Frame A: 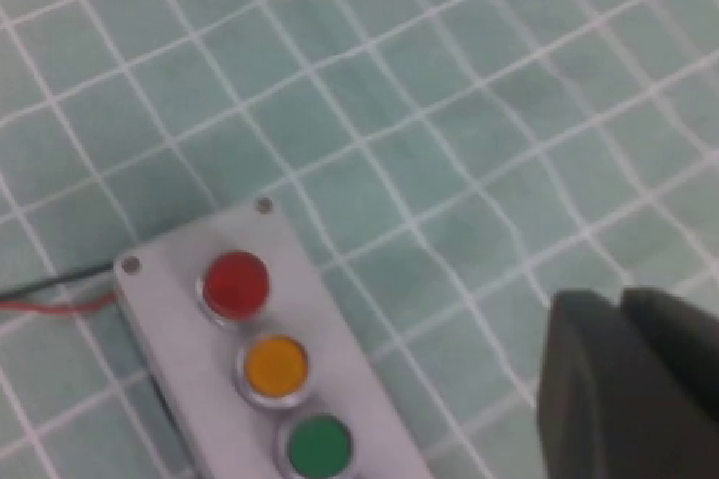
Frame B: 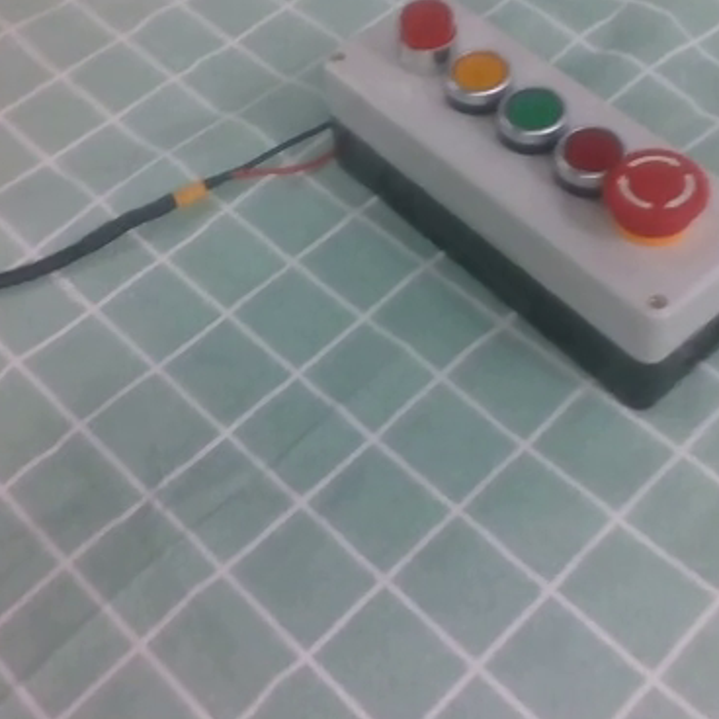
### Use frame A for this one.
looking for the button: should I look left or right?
left

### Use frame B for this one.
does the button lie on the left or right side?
right

